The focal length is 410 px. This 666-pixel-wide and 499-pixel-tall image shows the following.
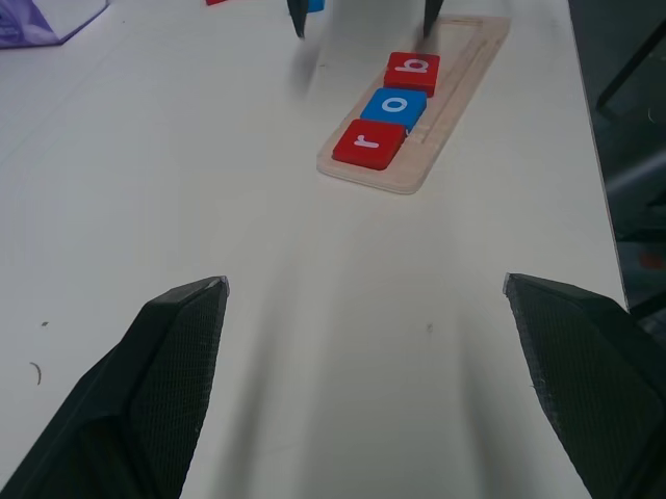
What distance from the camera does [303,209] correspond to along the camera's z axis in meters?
0.198

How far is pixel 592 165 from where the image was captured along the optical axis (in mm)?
184

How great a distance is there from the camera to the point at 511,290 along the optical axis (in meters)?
0.105

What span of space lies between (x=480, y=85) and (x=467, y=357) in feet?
0.527

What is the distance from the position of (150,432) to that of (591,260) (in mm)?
163

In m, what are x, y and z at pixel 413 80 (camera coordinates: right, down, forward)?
(0.047, -0.099, 0.236)

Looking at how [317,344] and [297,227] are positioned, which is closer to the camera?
[317,344]

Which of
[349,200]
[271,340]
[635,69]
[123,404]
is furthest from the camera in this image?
[635,69]

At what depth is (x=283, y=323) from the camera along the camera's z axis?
16.4 centimetres

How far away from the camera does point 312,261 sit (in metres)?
0.180

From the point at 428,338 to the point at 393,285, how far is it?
2.6 centimetres

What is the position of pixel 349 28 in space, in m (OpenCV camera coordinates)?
(0.012, -0.162, 0.294)

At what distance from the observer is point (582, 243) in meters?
0.163

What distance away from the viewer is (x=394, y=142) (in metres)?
0.203

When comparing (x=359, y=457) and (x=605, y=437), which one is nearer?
(x=605, y=437)

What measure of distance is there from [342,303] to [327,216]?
0.047 meters

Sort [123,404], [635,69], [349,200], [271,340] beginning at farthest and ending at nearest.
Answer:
[635,69] > [349,200] > [271,340] > [123,404]

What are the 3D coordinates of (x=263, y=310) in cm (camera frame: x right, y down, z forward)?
(-2.8, 2.4, 16.9)

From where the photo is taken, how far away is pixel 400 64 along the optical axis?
24.8cm

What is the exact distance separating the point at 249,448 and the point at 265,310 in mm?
53

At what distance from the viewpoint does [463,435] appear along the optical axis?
0.129 metres

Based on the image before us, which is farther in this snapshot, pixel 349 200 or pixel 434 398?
pixel 349 200
